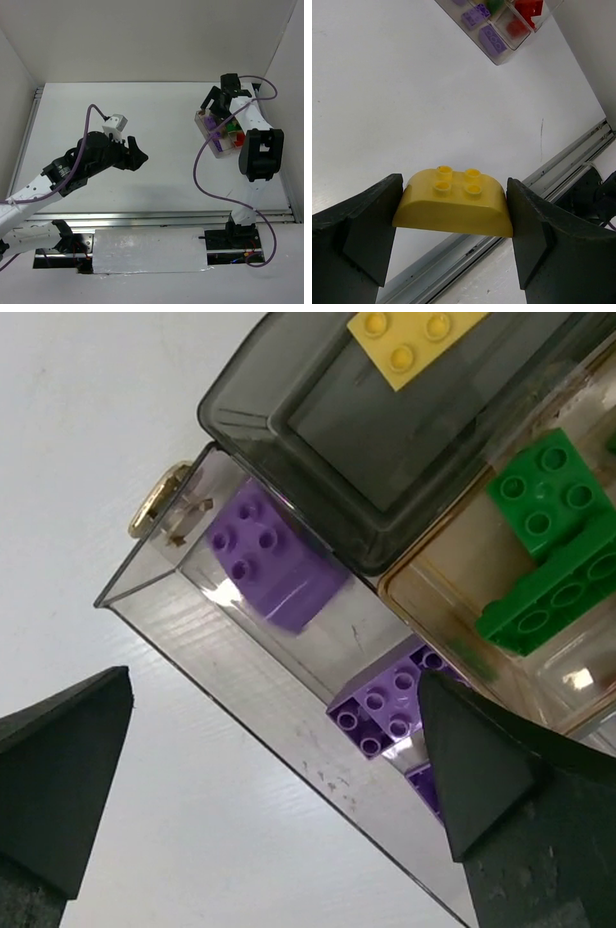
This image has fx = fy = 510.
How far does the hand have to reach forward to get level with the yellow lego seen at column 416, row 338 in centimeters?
around 11.9 cm

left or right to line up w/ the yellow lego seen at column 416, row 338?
right

